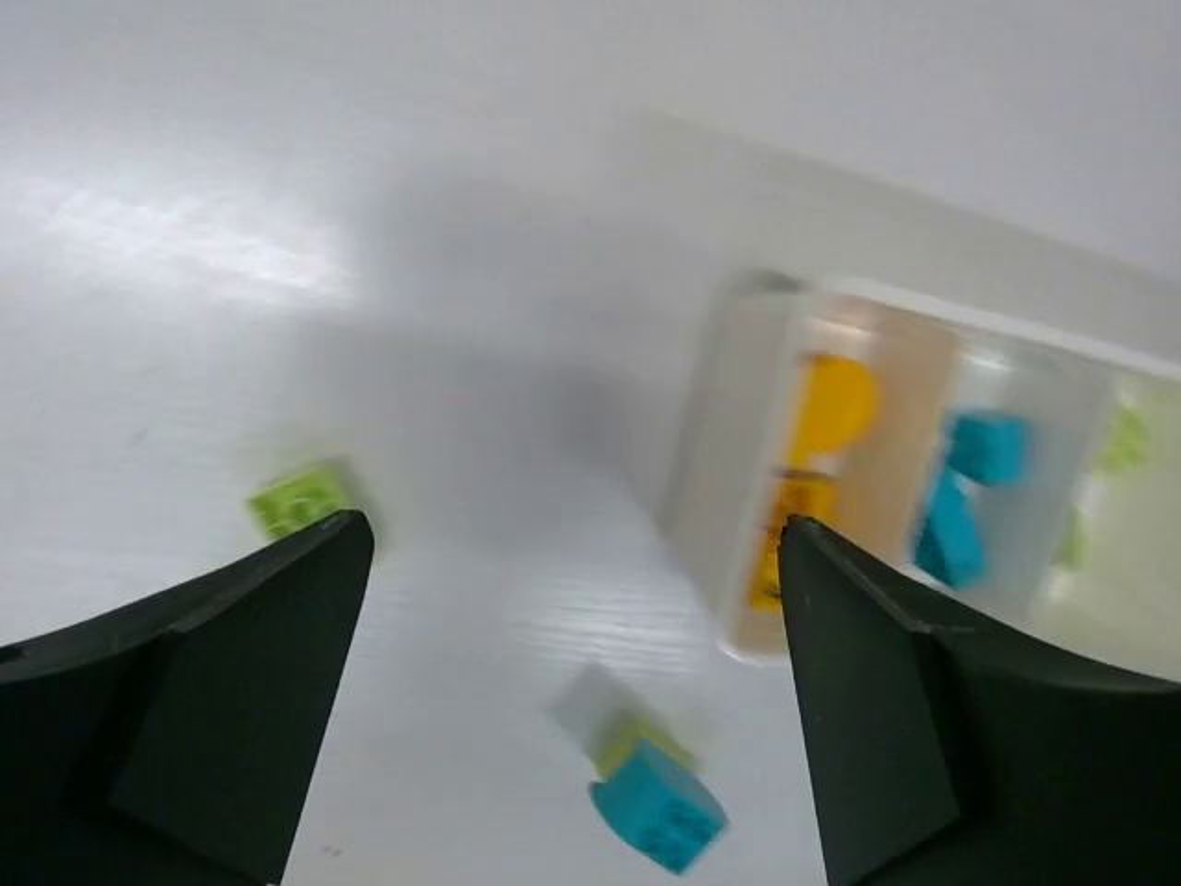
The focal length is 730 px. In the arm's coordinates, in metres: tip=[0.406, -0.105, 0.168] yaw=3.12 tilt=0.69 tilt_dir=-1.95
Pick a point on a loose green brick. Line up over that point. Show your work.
Loose green brick: at (305, 495)
Going straight down, the gripper lands at: (467, 396)
Gap right in the image: about -0.066 m
Gap up in the image: about -0.032 m
Image right, in the arm's axes = (cos(yaw), sin(yaw)) = (cos(3.12), sin(3.12)) = (-1.000, 0.022)
Image up, in the arm's axes = (-sin(yaw), cos(yaw)) = (-0.022, -1.000)
Move = gap right * image right + gap up * image up = -0.066 * (-1.000, 0.022) + (-0.032) * (-0.022, -1.000) = (0.067, 0.031) m
Target = tip + move = (0.406, -0.105) + (0.067, 0.031) = (0.473, -0.074) m
Length of the move = sqrt(0.067^2 + 0.031^2) = 0.074 m
Lined up before the move (within 0.02 m)? 0.074 >= 0.02, so no
